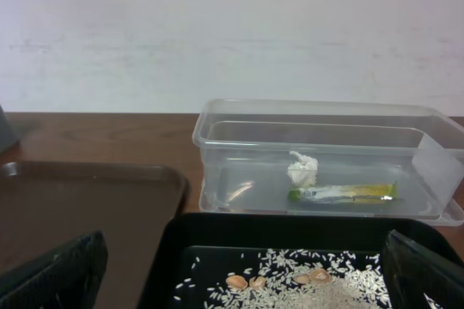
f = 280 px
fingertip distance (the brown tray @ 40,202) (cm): 37.2
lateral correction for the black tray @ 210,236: left
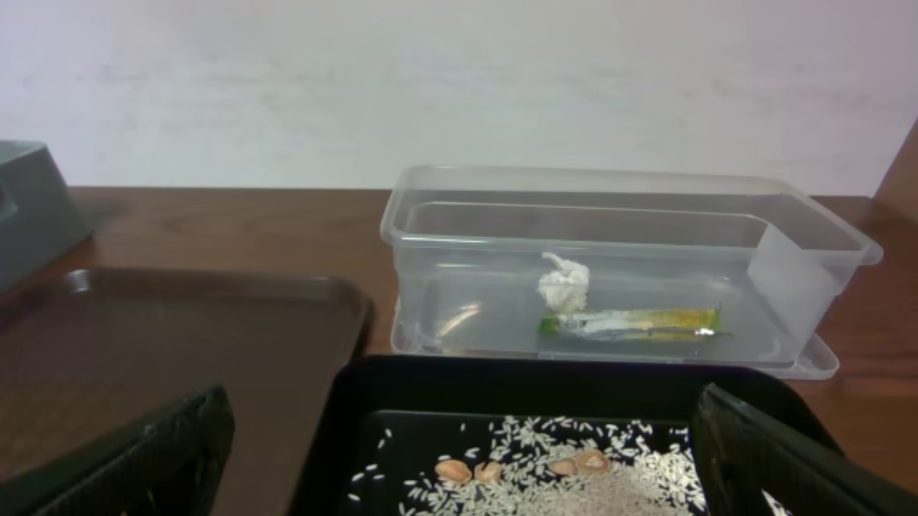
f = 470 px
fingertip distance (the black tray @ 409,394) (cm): 21.3
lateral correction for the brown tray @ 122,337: left
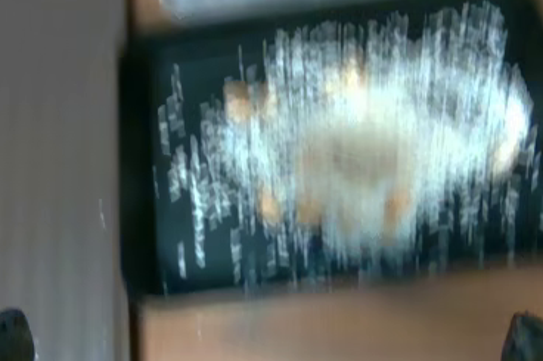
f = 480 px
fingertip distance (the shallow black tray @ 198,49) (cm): 29.0
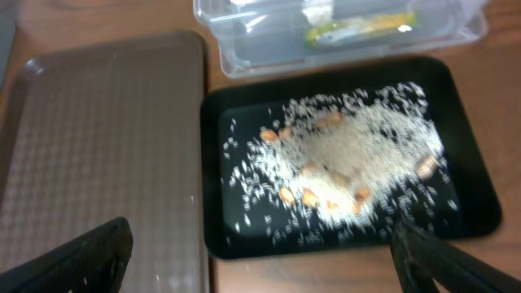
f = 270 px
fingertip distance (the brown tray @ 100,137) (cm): 33.9
